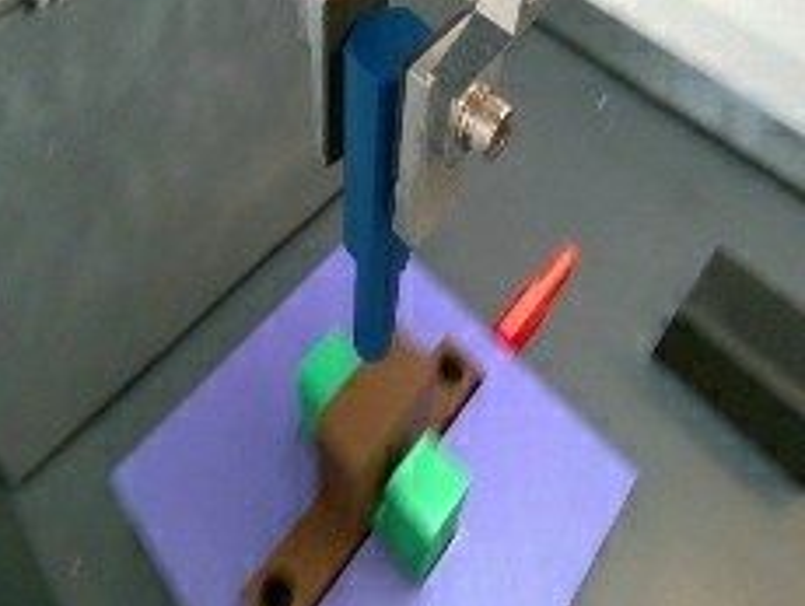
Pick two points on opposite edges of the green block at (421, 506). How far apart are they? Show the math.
Real span ≈ 6.3 cm
Edge pixels: (392, 556), (450, 460)
Apparent span = √((450 − 392)² + (556 − 460)²) = 112 px
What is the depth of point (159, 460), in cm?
34.0
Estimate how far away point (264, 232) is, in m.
0.478
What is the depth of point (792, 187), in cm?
52.7
